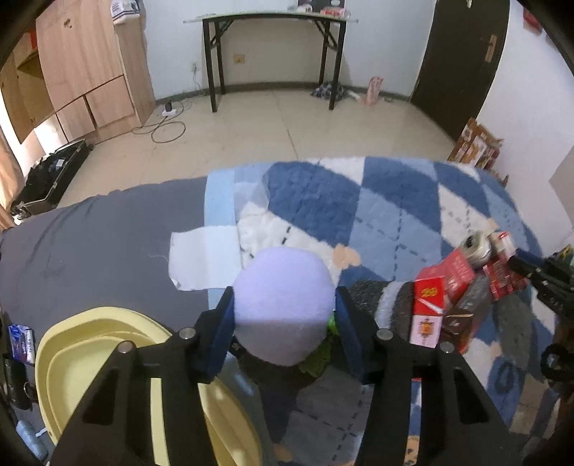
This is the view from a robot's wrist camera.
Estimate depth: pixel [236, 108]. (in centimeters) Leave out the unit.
125.9
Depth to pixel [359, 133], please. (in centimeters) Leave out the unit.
117.5
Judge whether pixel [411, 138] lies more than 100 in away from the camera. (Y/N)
N
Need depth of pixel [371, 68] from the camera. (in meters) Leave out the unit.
1.334
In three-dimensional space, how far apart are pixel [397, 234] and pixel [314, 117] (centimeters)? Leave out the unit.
126.8
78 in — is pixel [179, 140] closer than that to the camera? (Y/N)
Y
